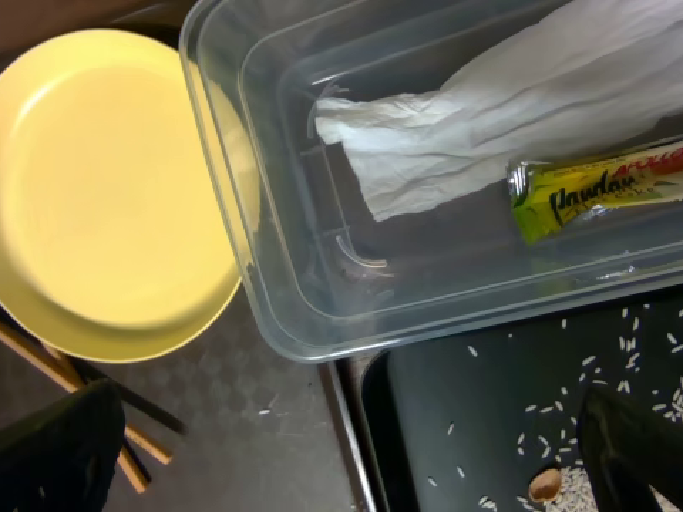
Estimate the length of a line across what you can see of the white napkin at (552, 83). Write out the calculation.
Real size: about 6.4 cm
Opposite edges: (532, 26), (579, 154)
Apparent size = sqrt((579 - 532)^2 + (154 - 26)^2) = 136 px
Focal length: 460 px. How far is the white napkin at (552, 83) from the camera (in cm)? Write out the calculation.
Distance from the camera = focal length * real size / apparent size = 460 * 6.4 / 136 = 21.6 cm
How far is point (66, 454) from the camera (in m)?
0.077
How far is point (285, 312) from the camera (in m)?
0.169
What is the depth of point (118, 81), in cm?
26.9
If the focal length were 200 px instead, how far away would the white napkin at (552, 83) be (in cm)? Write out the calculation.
Distance from the camera = focal length * real size / apparent size = 200 * 6.4 / 136 = 9.4 cm
